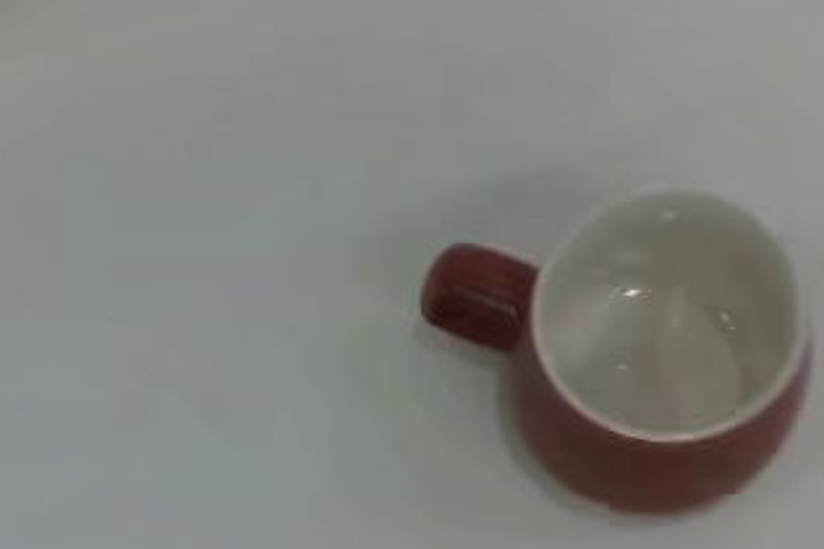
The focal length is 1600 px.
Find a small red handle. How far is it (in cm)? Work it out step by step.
Position in the image: (474, 296)
Edge pixels: (427, 277), (526, 310)
Size in the image = sqrt((526 - 427)^2 + (310 - 277)^2) = 104 px
True size: about 3.4 cm
Depth = focal length * true size / size in the image = 1600 * 3.4 / 104 = 52.3 cm
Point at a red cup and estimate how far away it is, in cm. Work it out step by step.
Position in the image: (655, 335)
Edge pixels: (512, 393), (807, 311)
Size in the image = sqrt((807 - 512)^2 + (393 - 311)^2) = 306 px
True size: about 9.0 cm
Depth = focal length * true size / size in the image = 1600 * 9.0 / 306 = 47.1 cm
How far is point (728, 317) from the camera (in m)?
0.489
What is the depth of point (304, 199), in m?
0.596
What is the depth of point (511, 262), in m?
0.508
